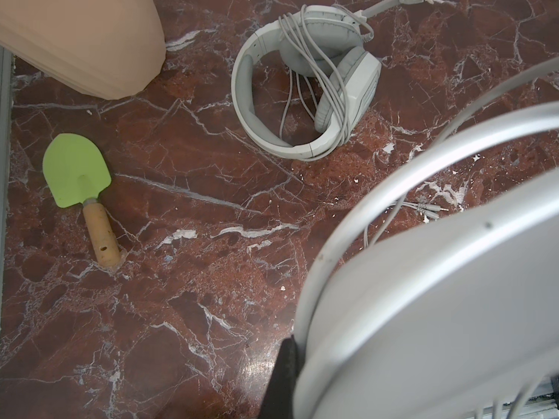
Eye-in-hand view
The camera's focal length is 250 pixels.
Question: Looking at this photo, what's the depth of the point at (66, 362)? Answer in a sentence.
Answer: Relative to the camera, the point at (66, 362) sits at a depth of 0.349 meters.

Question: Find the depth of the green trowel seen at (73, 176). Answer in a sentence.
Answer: The depth at the green trowel seen at (73, 176) is 0.375 meters.

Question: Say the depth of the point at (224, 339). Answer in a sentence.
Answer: The photo places the point at (224, 339) at a depth of 0.355 meters.

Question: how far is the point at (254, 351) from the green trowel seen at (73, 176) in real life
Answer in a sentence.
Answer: The green trowel seen at (73, 176) and the point at (254, 351) are 0.332 meters apart.

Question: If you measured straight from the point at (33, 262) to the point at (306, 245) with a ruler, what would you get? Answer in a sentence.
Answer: Taking depth into account, the point at (33, 262) and the point at (306, 245) are 0.361 meters apart.

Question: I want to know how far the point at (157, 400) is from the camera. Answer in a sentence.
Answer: Along the camera's viewing axis, the point at (157, 400) is 0.344 meters out.

